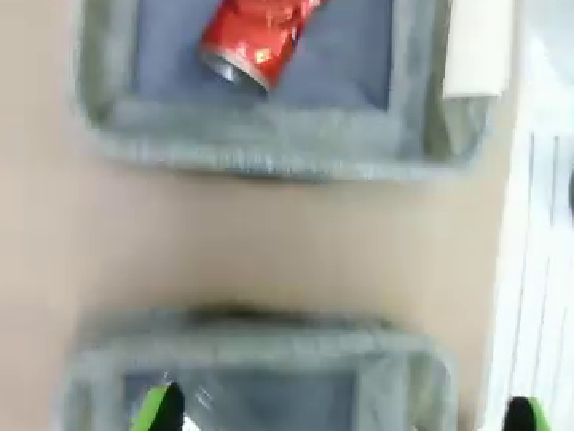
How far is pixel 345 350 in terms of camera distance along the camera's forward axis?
0.294 meters

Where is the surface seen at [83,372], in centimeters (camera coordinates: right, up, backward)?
(-9.8, -7.3, -25.8)

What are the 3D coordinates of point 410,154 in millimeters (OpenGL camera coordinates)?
(79, 40, -363)

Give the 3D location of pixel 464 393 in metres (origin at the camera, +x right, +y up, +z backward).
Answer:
(0.134, -0.132, -0.407)

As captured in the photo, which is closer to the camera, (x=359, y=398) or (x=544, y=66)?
(x=359, y=398)

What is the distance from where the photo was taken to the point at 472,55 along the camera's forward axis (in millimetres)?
310

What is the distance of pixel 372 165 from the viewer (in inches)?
11.24

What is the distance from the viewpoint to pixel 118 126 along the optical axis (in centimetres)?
32.1

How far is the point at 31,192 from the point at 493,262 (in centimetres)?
32.3

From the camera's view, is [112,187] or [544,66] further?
[544,66]

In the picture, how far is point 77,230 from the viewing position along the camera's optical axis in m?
0.355

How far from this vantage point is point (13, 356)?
0.353 m

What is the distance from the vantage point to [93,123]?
0.263m

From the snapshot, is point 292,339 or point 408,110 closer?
point 292,339

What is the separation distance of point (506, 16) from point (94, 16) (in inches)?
8.71

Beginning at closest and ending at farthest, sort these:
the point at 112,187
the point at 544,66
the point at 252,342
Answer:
the point at 252,342 < the point at 112,187 < the point at 544,66

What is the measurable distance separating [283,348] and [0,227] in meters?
0.204

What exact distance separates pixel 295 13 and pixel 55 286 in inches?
8.92

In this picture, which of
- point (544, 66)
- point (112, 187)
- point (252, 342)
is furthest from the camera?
point (544, 66)

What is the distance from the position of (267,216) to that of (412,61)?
0.456ft

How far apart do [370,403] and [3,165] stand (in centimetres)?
29.5

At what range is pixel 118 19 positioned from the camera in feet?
1.076

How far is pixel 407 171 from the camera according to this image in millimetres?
292
